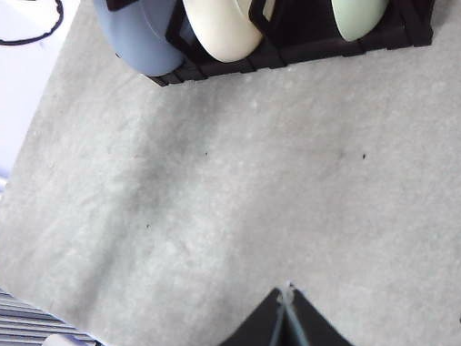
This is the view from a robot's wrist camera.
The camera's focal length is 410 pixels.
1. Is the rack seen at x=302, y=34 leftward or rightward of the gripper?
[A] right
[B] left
A
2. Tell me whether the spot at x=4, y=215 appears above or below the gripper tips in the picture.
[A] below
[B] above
B
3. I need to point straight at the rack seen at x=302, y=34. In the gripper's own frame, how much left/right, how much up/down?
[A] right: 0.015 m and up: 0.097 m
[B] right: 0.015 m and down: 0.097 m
A
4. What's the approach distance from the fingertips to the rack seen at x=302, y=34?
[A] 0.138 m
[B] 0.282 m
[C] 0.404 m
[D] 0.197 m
C
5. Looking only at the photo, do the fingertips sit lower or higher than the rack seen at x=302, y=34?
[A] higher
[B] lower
B
